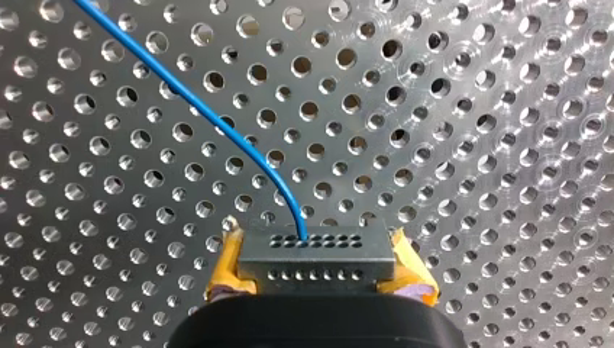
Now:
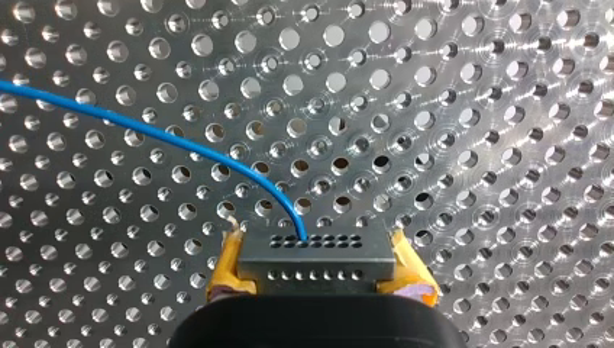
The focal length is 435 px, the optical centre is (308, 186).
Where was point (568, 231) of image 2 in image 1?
out of view
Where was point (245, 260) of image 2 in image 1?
moved
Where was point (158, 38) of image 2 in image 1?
out of view
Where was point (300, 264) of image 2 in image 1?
moved
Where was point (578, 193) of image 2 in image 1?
out of view
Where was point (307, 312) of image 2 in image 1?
on the gripper
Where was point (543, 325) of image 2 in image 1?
out of view
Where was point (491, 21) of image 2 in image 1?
out of view
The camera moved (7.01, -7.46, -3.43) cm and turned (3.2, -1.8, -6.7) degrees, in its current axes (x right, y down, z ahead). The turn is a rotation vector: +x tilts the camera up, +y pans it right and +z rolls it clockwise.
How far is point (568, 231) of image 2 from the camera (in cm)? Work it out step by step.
Same point in image 1: out of view, so can't triangulate
Depth by eye ≈ 21.7 cm
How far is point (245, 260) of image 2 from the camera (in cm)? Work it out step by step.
Same point in image 1: it moved, so can't triangulate
Depth by eye ≈ 12.2 cm
